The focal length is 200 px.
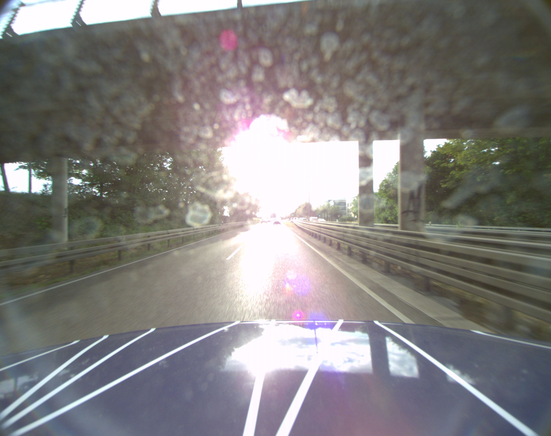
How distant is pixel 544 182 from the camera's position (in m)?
14.2

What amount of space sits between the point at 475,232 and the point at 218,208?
3390 centimetres

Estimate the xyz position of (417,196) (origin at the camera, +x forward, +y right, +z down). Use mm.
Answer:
(5110, 3575, -542)

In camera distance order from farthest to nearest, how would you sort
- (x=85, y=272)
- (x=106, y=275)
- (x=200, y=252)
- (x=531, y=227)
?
1. (x=531, y=227)
2. (x=200, y=252)
3. (x=85, y=272)
4. (x=106, y=275)

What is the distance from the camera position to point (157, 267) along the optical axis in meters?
7.06

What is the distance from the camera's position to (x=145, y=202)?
16274 millimetres

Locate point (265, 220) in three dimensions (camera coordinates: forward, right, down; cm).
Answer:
(5966, -322, 84)

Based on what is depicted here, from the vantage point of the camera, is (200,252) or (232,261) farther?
(200,252)

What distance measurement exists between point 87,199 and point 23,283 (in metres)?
13.5

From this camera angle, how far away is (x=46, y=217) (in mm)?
10160

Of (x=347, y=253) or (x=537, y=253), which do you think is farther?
(x=347, y=253)

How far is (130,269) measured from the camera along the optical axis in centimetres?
699

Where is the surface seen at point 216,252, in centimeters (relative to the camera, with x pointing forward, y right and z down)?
(992, -293, 171)

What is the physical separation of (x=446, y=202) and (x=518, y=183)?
9592mm

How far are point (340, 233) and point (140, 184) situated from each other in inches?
713

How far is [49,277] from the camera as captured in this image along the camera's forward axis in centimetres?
659

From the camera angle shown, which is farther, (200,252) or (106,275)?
(200,252)

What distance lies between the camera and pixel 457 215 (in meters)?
22.3

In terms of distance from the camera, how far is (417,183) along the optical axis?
5.14m

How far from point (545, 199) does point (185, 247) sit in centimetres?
2557

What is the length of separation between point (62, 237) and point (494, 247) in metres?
15.5

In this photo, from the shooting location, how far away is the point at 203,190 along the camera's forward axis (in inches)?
1174

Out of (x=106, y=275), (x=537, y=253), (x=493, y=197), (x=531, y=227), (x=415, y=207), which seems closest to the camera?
(x=537, y=253)
